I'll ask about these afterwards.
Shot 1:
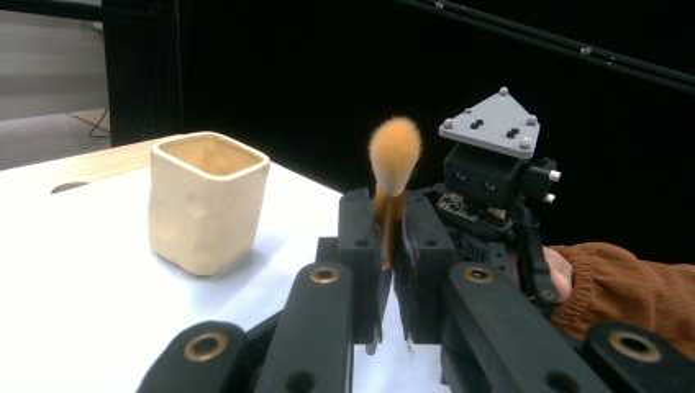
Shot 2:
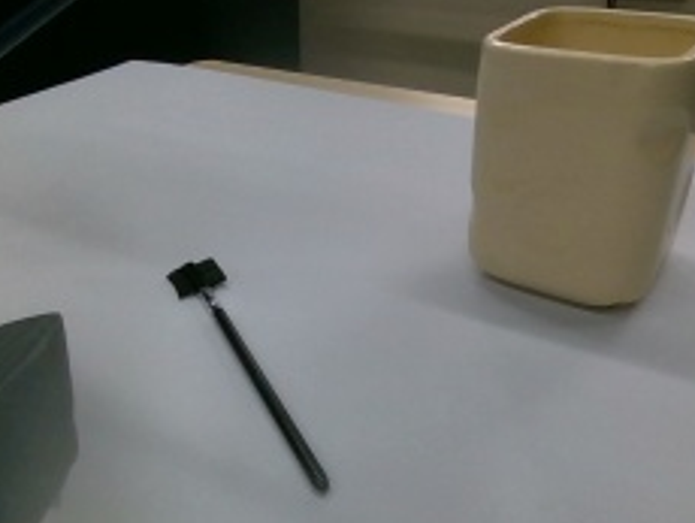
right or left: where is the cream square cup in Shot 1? left
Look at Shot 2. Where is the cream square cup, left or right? right
